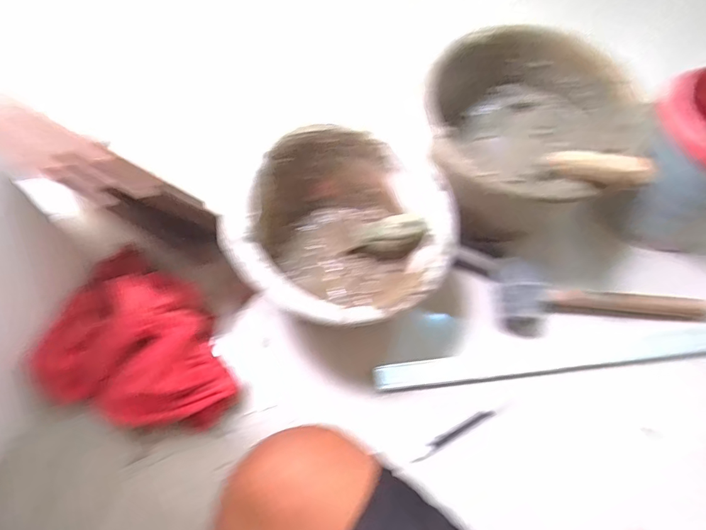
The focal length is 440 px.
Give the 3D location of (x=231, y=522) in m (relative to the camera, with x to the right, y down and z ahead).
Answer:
(-0.099, 0.208, 0.349)

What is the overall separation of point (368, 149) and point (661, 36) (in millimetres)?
771

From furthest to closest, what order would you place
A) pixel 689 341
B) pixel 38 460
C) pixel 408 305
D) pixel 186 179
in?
pixel 186 179 > pixel 689 341 > pixel 38 460 > pixel 408 305

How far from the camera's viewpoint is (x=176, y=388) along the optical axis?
488 mm

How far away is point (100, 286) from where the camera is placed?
495 mm

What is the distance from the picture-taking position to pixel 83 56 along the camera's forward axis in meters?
0.868

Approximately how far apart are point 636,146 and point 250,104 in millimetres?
692

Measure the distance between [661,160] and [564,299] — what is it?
0.720 ft

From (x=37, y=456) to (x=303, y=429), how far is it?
14.33 inches

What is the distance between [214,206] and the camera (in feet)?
2.985

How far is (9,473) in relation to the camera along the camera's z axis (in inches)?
19.36

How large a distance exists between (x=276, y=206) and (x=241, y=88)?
1.616ft

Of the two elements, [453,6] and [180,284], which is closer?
[180,284]

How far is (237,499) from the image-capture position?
35.4 cm

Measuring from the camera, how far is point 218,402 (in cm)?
52.2

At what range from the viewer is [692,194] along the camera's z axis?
2.054 ft

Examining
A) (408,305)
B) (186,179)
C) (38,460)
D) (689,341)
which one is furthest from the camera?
(186,179)

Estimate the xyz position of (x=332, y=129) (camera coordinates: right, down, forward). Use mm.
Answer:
(-27, -167, 541)

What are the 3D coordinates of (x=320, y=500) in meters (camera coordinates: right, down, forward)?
(-0.027, 0.188, 0.350)

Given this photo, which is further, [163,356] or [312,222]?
[312,222]

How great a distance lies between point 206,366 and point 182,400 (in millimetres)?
47

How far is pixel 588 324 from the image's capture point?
2.130 ft

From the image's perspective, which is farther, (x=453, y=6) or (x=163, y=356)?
(x=453, y=6)
